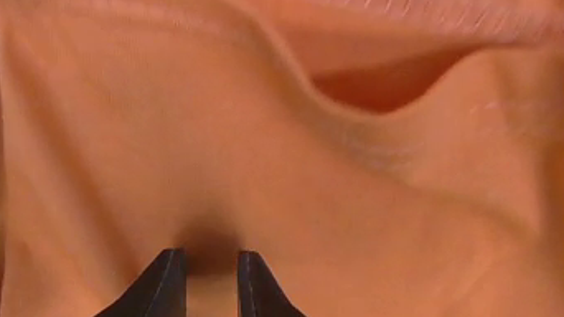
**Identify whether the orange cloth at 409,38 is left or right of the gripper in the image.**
right

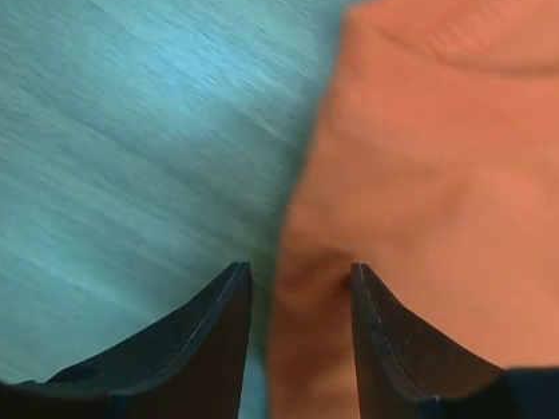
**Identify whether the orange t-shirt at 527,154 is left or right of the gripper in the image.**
right

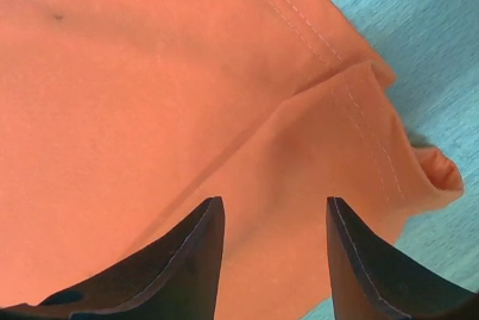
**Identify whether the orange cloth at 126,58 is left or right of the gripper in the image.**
left

